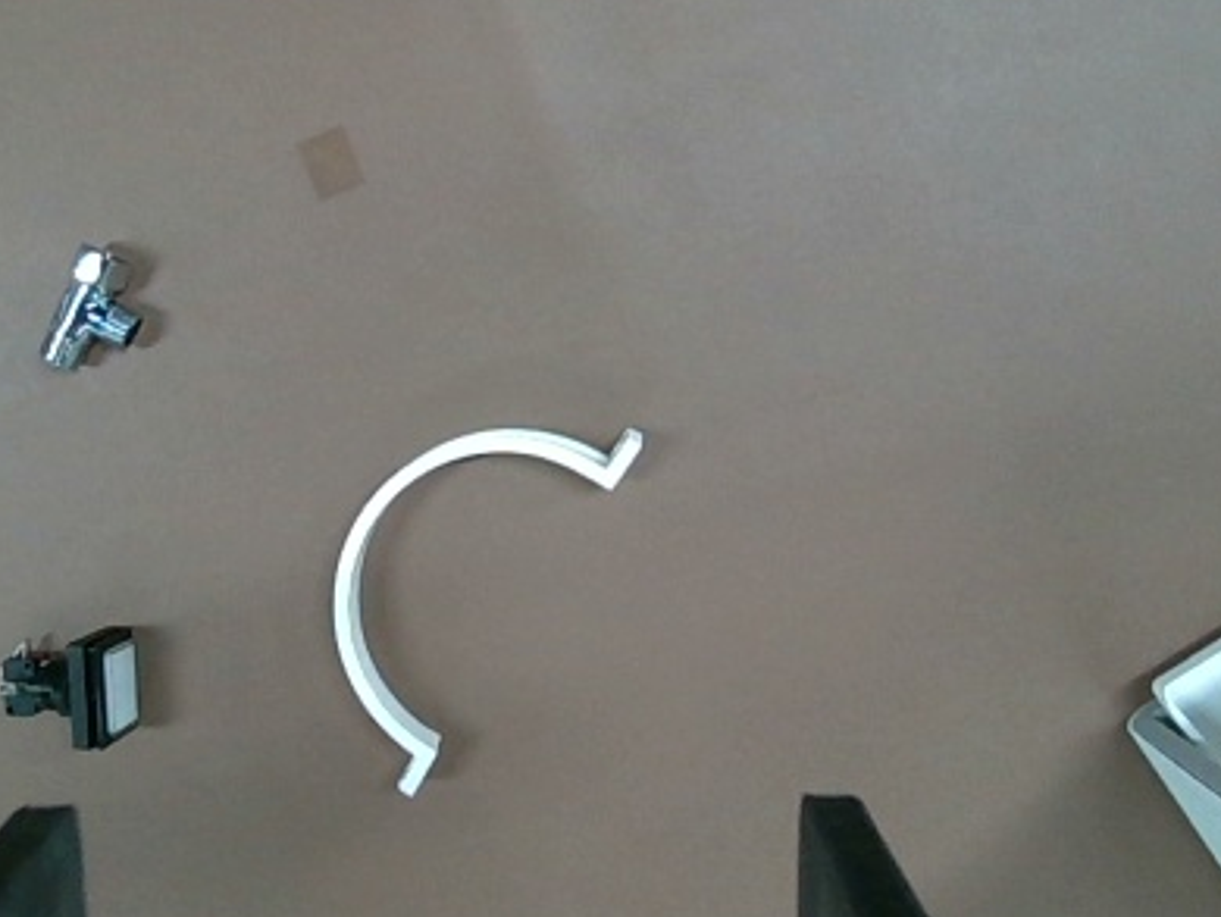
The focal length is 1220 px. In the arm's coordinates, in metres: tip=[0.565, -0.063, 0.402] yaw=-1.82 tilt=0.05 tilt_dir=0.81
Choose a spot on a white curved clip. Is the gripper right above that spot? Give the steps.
White curved clip: at (558, 449)
Where the gripper would land: (544, 450)
Gap right in the image ≈ 0.007 m
Gap up in the image ≈ 0.001 m
Image right, in the arm's axes = (cos(yaw), sin(yaw)) = (cos(-1.82), sin(-1.82)) = (-0.247, -0.969)
Image up, in the arm's axes = (-sin(yaw), cos(yaw)) = (0.969, -0.247)
Move = gap right × image right + gap up × image up = 0.007 × (-0.247, -0.969) + 0.001 × (0.969, -0.247) = (-0.001, -0.007) m
Goal = tip + move = (0.565, -0.063) + (-0.001, -0.007) = (0.564, -0.070) m
Distance to move = √((-0.001)² + (-0.007)²) = 0.007 m
Lined up (within 0.02 m)? 0.007 < 0.02, so yes
